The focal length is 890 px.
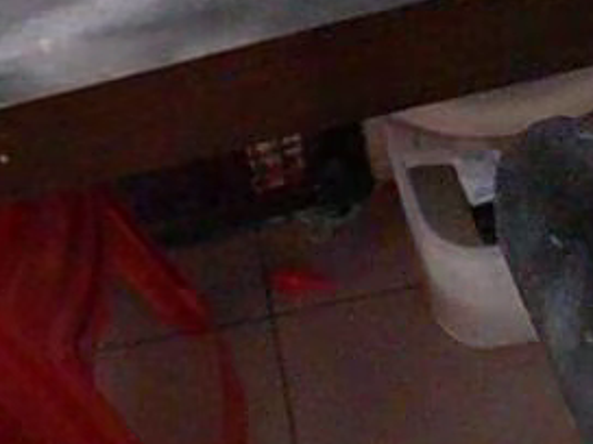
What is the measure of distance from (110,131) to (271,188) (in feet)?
2.32

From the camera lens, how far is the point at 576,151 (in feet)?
0.31

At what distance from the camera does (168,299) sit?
2.712ft

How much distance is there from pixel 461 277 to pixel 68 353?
37.5 cm

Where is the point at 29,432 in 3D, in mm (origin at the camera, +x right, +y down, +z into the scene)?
(-154, 121, 509)

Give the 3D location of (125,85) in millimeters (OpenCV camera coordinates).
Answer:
(-37, -29, 188)

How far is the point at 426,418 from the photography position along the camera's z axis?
871mm

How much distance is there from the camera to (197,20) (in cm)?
17.8

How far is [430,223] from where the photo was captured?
741 mm

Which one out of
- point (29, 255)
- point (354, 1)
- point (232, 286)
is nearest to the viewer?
point (354, 1)

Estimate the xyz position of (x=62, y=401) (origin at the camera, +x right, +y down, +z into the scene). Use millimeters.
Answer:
(-139, 106, 522)

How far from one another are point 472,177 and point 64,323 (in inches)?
13.20

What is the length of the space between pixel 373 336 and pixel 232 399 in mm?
152

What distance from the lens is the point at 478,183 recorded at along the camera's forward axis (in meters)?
0.69

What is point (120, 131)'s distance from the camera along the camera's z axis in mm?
199

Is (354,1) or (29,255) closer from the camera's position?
(354,1)

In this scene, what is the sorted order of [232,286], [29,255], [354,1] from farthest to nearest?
[232,286], [29,255], [354,1]

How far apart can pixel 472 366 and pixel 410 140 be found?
0.27 m

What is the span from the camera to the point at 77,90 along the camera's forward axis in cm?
18.6

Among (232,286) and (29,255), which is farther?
(232,286)

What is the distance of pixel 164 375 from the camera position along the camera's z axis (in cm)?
88.3

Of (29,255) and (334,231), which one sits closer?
(29,255)
